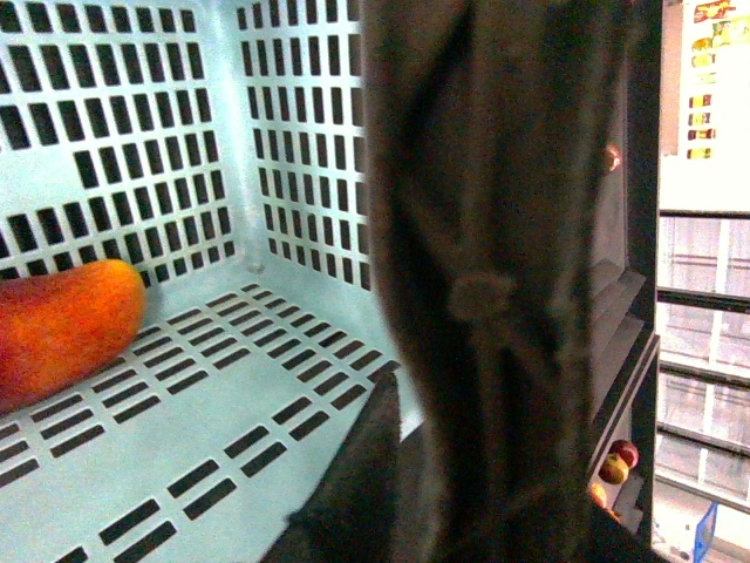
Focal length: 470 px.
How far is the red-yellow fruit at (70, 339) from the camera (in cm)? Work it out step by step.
Physical size ≈ 5.8 cm
Edge pixels: (56, 274), (79, 381)
Size in pixels = √((79 - 56)² + (381 - 274)²) = 109 px
Depth = focal length × physical size / size in pixels = 470 × 5.8 / 109 = 25.0 cm
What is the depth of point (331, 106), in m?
0.26
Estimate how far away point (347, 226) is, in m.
0.29
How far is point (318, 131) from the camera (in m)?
0.28
